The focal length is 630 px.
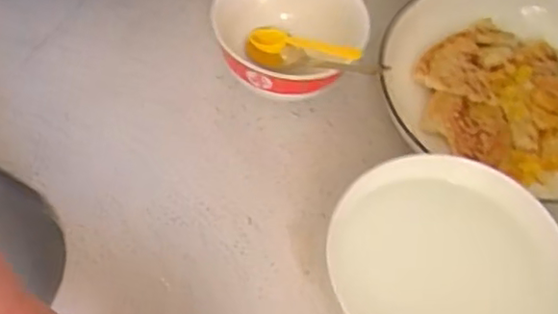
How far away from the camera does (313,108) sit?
1.676 feet

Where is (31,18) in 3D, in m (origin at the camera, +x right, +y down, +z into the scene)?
(-0.209, -0.117, 0.525)

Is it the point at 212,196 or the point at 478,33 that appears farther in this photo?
the point at 478,33

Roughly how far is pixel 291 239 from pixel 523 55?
255 mm

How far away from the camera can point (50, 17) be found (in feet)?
1.743

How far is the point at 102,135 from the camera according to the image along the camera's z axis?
48.1 centimetres

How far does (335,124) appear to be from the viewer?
50.9 cm

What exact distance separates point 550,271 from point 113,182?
0.293m

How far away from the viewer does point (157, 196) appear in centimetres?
45.5

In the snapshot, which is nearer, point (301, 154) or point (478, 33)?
point (301, 154)

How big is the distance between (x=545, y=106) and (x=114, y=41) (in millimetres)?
349

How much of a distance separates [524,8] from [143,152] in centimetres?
32.3

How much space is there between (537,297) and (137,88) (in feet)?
1.065

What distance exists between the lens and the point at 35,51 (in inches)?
19.98

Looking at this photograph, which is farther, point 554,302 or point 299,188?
point 299,188

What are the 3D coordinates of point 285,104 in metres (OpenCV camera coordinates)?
(0.004, -0.041, 0.506)

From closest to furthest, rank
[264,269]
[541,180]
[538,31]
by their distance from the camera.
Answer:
1. [264,269]
2. [541,180]
3. [538,31]

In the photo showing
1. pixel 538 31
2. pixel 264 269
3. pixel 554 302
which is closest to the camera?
pixel 554 302

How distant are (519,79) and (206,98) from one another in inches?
9.81

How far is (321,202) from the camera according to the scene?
1.532ft

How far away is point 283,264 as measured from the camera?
0.436 m

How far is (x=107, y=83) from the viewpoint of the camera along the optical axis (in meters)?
0.507

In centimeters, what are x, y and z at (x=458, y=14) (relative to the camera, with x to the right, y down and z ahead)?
(14.6, -11.6, 54.4)
